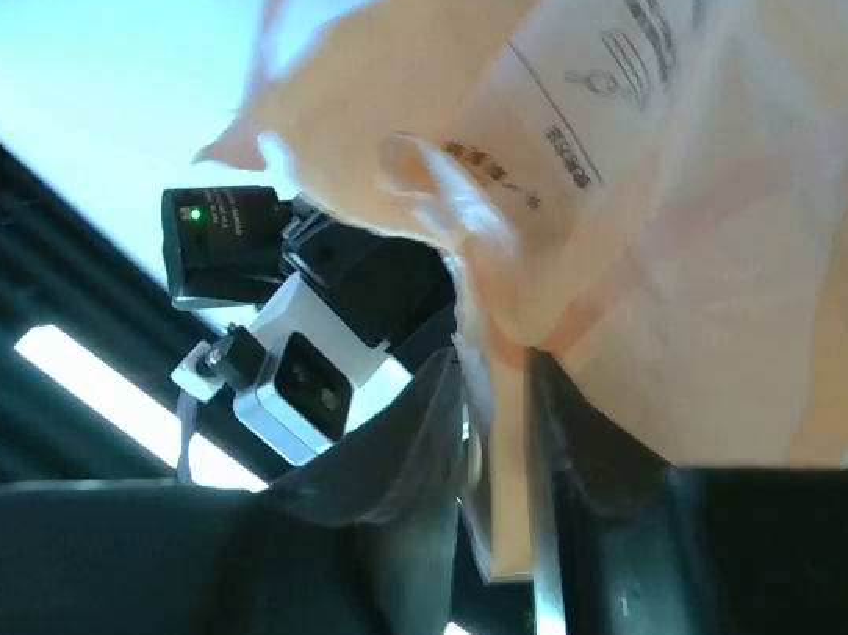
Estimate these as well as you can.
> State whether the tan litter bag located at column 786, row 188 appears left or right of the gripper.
right
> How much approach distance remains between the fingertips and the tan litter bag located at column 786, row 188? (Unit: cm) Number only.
1.8
